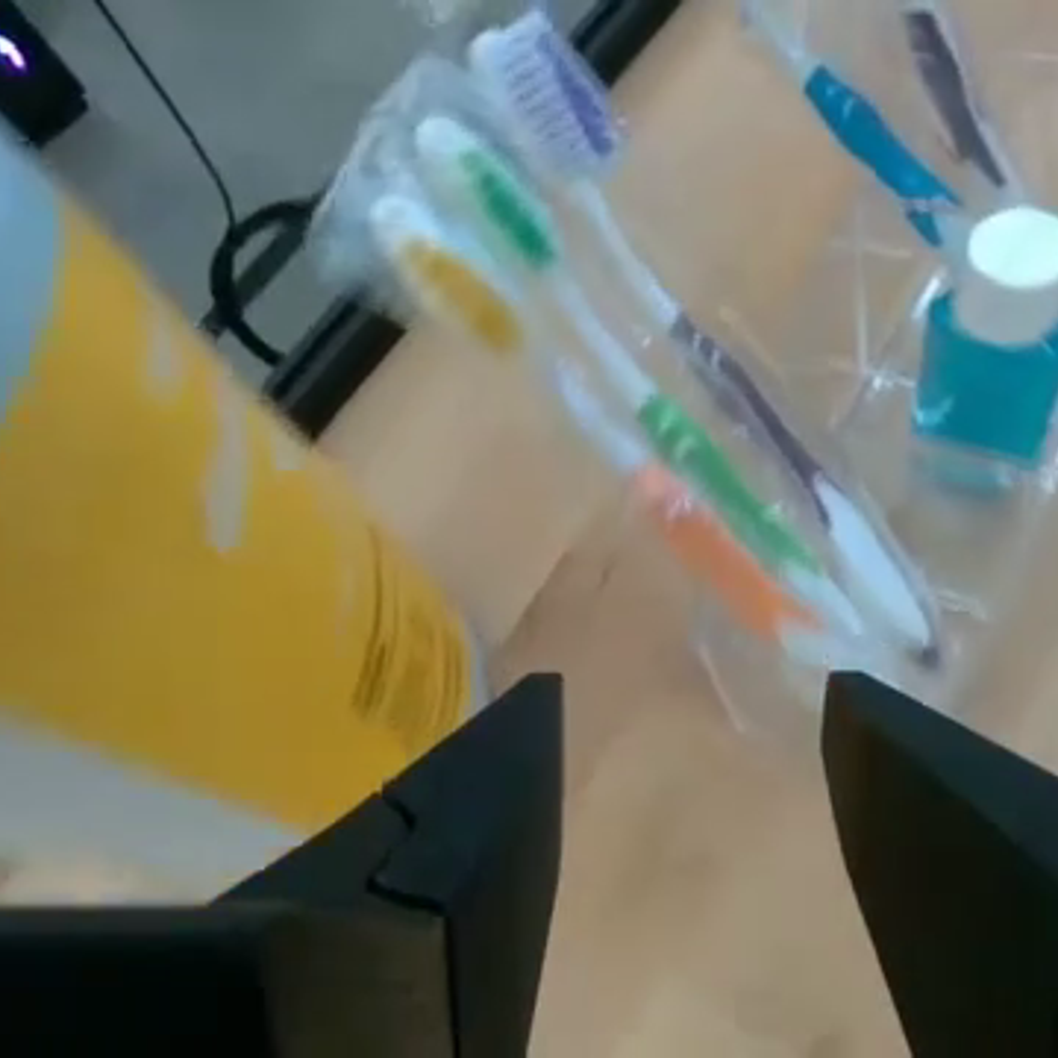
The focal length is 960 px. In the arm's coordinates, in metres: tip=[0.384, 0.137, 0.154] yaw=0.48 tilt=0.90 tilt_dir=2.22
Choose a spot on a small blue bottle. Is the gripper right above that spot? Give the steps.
Small blue bottle: pixel (1000, 327)
Going straight down, the gripper lands at: (768, 918)
Gap right in the picture ≈ 0.064 m
Gap up in the picture ≈ 0.106 m
Picture right, in the arm's axes = (cos(yaw), sin(yaw)) = (cos(0.48), sin(0.48)) = (0.887, 0.462)
Picture up, in the arm's axes = (-sin(yaw), cos(yaw)) = (-0.462, 0.887)
Move = gap right × picture right + gap up × picture up = 0.064 × (0.887, 0.462) + 0.106 × (-0.462, 0.887) = (0.008, 0.124) m
Goal = tip + move = (0.384, 0.137) + (0.008, 0.124) = (0.392, 0.261) m
Length of the move = √(0.008² + 0.124²) = 0.124 m
Lined up (within 0.02 m)? 0.124 ≥ 0.02, so no
